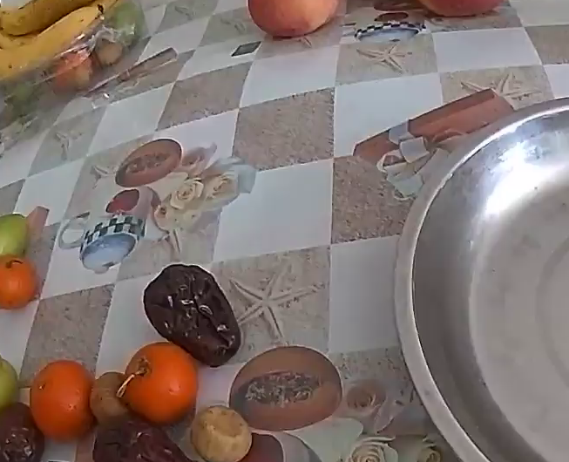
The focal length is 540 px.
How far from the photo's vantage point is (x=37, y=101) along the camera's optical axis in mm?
515

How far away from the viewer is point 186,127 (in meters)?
0.366

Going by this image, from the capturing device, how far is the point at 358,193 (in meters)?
0.282

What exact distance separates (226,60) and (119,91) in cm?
10.1

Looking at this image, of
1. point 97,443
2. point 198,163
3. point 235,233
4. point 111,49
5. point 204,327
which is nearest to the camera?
point 97,443

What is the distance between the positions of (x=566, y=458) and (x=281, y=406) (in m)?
0.121

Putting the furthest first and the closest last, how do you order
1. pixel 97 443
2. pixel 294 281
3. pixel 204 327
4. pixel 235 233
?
pixel 235 233 > pixel 294 281 > pixel 204 327 > pixel 97 443

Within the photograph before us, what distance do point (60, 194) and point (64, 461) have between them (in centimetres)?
20.3

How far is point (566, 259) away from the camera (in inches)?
8.69

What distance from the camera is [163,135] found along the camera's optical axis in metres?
0.370

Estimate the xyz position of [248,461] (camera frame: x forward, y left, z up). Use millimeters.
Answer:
(210, 18, -94)

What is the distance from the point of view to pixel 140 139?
37.8cm

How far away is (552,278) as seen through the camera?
217mm

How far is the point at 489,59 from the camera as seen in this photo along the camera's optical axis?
1.033ft

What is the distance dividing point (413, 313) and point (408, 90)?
0.172 metres

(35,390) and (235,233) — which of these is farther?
(235,233)

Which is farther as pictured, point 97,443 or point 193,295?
point 193,295

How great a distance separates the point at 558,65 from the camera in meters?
0.295

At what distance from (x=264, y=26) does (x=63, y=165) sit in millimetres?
185

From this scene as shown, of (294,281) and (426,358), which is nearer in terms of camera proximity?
(426,358)

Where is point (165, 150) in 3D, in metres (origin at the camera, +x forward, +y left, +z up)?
(0.359, 0.083, 0.056)

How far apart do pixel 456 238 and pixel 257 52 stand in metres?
0.248

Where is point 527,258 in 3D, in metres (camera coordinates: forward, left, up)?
(0.227, -0.110, -0.010)
